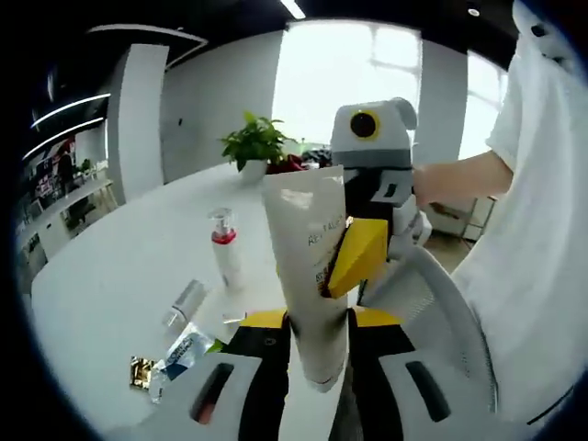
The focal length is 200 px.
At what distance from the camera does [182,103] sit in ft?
6.925

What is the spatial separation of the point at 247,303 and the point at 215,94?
294.3cm

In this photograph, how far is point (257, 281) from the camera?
1.300ft

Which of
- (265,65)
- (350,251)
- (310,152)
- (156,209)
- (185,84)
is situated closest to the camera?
(350,251)

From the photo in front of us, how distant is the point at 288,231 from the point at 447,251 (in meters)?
2.422

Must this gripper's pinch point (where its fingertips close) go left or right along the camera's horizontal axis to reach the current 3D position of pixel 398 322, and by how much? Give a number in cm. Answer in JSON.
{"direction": "right", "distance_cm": 4.5}

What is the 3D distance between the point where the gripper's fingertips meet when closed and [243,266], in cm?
34.9

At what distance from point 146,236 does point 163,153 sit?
3.193 meters

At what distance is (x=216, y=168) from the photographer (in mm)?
1291

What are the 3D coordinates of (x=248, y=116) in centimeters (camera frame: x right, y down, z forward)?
(-35.4, -59.9, 89.7)

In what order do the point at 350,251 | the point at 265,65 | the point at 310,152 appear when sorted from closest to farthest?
the point at 350,251
the point at 310,152
the point at 265,65

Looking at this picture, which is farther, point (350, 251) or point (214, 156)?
point (214, 156)

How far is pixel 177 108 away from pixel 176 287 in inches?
131.13

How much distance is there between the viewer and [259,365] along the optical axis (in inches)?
2.25

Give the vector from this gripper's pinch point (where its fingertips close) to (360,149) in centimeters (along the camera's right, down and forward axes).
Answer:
(4.6, -12.0, 4.0)

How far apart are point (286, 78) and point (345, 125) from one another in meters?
2.466

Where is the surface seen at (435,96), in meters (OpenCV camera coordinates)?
(1.379, -1.464, 1.513)

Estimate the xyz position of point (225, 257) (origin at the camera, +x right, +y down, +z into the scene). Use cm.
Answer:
(-15.4, 5.5, 31.4)

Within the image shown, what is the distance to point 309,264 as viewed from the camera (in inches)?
3.23

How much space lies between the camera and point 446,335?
6.84 inches

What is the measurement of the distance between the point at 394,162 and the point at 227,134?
2.778 m

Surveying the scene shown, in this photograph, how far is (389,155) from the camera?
15.6 centimetres

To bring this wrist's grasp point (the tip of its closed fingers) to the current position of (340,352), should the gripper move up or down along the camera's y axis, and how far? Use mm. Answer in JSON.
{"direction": "down", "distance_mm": 35}

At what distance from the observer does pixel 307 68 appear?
1.774 metres

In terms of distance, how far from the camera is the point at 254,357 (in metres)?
0.061

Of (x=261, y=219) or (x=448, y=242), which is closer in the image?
(x=261, y=219)

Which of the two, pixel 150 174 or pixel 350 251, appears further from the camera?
pixel 150 174
